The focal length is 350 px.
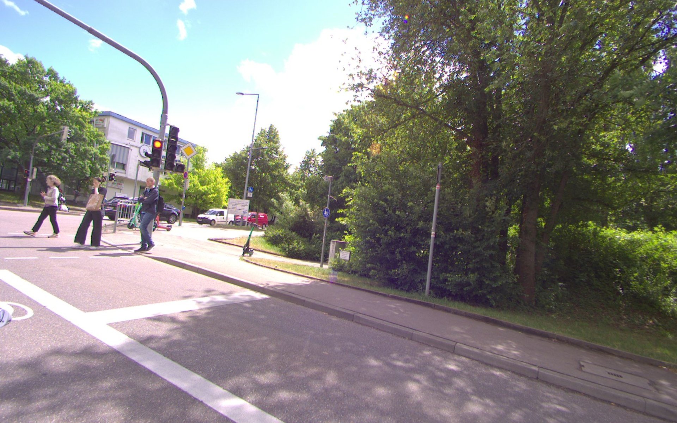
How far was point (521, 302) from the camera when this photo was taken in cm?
901

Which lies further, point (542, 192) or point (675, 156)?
point (542, 192)

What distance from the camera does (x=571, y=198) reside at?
905cm

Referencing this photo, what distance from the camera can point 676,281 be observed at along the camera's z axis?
32.4 feet

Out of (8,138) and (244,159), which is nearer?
(244,159)

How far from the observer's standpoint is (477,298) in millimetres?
8550

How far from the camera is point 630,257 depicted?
10288 mm

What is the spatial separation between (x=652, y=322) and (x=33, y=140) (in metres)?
39.1

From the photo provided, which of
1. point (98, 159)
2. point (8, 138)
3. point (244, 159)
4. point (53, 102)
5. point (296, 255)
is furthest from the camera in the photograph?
point (98, 159)

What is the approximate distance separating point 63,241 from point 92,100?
102ft

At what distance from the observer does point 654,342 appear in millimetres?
6876

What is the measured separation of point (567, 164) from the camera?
8295mm

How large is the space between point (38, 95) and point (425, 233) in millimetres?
36119

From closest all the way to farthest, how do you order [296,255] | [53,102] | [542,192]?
[542,192] → [296,255] → [53,102]

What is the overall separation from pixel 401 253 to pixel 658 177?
6752 mm

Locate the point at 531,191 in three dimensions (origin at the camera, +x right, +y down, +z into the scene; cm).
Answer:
(492, -72, 892)

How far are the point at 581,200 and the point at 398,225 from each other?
5120 millimetres

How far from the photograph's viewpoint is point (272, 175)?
93.6 feet

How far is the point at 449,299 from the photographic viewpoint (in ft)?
28.4

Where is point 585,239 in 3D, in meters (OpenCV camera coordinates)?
(8.44, 0.62, 11.97)

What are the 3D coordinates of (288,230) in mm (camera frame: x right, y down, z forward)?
(-3133, 559, 21190)

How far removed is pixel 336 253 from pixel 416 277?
5801 millimetres

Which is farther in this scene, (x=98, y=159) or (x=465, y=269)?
(x=98, y=159)
